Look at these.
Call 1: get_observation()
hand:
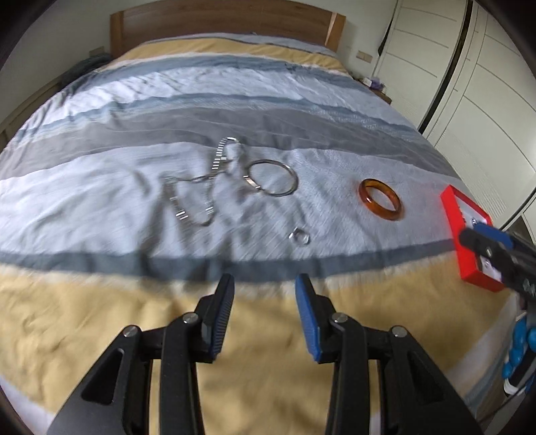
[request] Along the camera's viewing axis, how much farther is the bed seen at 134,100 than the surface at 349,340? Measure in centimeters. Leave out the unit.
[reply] 30.9
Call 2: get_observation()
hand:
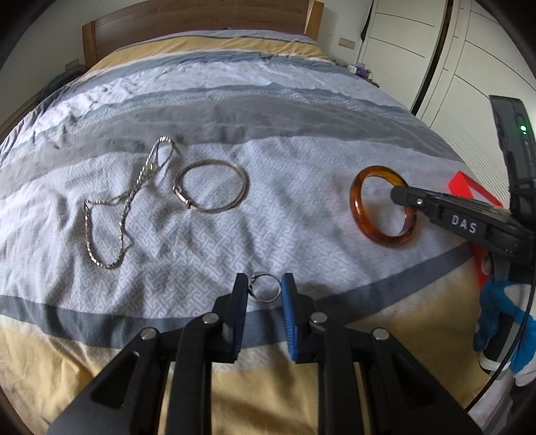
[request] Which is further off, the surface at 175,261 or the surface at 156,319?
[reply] surface at 175,261
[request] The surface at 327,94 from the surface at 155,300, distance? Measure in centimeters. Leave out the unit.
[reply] 49.6
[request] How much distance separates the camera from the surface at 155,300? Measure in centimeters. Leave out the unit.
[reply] 11.4
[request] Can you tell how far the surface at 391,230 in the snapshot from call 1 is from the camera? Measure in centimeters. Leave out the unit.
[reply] 23.6
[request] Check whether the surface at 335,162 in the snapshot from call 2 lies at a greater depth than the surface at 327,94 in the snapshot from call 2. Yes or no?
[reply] No
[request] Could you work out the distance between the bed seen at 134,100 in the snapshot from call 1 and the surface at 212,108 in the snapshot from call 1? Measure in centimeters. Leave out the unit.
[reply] 24.3
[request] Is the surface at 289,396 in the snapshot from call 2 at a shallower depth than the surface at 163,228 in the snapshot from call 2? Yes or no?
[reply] Yes
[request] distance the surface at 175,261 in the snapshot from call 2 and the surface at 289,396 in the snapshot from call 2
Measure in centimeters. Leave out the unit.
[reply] 11.7
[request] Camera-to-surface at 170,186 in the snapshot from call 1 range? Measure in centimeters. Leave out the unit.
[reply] 21.8
